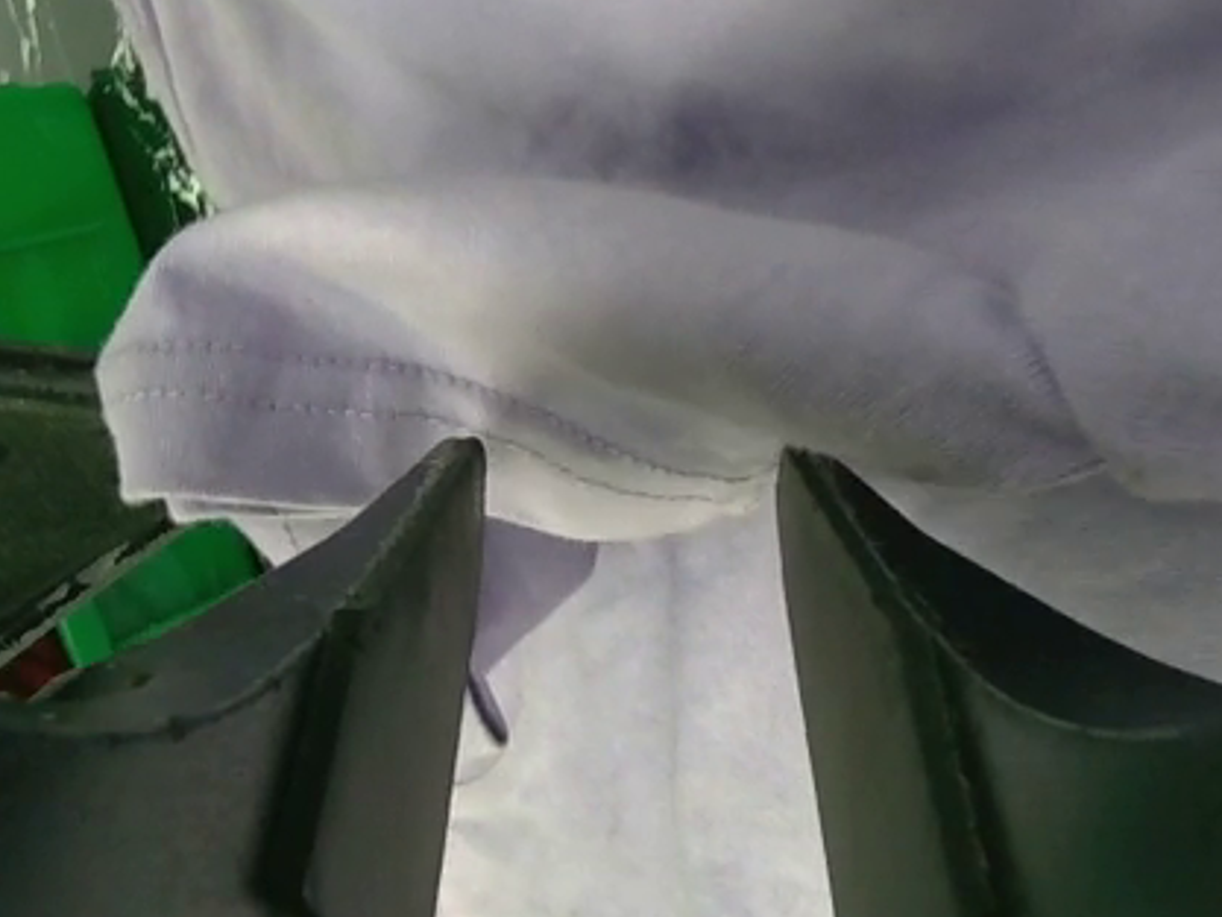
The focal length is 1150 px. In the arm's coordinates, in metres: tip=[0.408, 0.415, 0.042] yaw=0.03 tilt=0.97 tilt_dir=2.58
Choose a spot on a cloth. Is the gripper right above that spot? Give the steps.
Cloth: at (977, 62)
Spot straight below the gripper: (628, 472)
Error right in the picture ≈ 0.033 m
Error up in the picture ≈ 0.055 m
Picture right, in the arm's axes = (cos(yaw), sin(yaw)) = (cos(0.03), sin(0.03)) = (1.000, 0.030)
Picture up, in the arm's axes = (-sin(yaw), cos(yaw)) = (-0.030, 1.000)
Move = error right × picture right + error up × picture up = 0.033 × (1.000, 0.030) + 0.055 × (-0.030, 1.000) = (0.031, 0.056) m
New position = tip + move = (0.408, 0.415) + (0.031, 0.056) = (0.439, 0.471) m
Distance to move = √(0.031² + 0.056²) = 0.064 m
Lined up (within 0.02 m)? 0.064 ≥ 0.02, so no
